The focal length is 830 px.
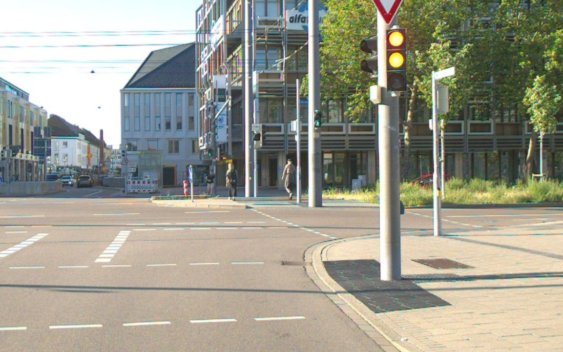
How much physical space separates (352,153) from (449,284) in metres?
61.2

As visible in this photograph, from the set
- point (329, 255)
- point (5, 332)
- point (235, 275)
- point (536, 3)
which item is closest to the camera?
point (5, 332)

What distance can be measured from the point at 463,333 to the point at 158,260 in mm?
6861

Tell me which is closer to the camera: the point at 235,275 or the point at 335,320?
the point at 335,320

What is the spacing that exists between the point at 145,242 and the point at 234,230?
11.7 ft

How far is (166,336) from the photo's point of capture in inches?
293

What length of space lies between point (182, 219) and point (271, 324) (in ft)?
52.4

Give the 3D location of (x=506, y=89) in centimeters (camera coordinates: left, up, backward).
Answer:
(-1594, 586, -6029)

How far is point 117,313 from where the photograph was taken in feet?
28.1

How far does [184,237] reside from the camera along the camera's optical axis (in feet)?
59.5

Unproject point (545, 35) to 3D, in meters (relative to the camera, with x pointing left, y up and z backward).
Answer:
(-21.70, 11.11, -70.12)

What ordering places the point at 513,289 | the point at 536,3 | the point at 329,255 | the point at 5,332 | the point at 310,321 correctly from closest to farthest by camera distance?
the point at 5,332 < the point at 310,321 < the point at 513,289 < the point at 329,255 < the point at 536,3

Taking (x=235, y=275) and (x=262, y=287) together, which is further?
(x=235, y=275)

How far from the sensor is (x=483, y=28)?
60180 millimetres

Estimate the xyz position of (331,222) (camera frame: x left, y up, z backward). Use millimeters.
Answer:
(-1368, -1224, -23146)

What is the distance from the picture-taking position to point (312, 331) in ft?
26.0

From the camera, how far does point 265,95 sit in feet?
216

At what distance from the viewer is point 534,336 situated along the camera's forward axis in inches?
294

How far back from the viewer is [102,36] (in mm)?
33509

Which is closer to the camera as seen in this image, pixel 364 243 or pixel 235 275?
pixel 235 275

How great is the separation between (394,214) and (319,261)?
12480 mm

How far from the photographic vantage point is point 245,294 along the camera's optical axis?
10016 millimetres

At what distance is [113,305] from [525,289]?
4.87 metres
